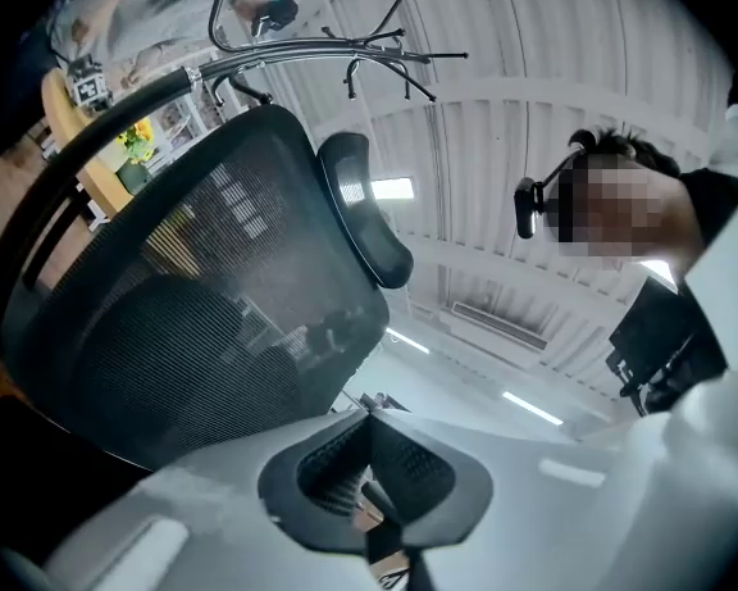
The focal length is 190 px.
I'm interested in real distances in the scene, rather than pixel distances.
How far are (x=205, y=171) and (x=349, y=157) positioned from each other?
8.95 inches

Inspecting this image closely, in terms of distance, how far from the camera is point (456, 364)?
3.359 meters

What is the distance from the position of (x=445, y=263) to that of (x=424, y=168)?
0.998 metres

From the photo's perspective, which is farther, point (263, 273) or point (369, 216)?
point (369, 216)

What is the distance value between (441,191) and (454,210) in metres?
0.227

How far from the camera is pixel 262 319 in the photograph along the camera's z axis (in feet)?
0.779

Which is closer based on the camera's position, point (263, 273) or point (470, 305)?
point (263, 273)

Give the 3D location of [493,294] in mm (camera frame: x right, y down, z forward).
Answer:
(1449, -32, 2034)

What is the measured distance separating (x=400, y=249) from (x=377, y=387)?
3560mm

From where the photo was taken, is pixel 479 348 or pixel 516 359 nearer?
pixel 516 359

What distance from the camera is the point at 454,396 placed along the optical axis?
308.9 cm

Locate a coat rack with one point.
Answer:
(372,57)

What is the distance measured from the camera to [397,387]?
3.396 metres

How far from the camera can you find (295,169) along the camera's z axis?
0.249m

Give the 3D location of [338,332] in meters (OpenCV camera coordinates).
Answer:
(-0.056, 0.069, 0.349)

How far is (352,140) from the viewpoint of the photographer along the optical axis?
11.39 inches

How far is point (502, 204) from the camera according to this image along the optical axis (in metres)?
1.408

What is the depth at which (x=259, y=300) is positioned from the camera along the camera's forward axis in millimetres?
233
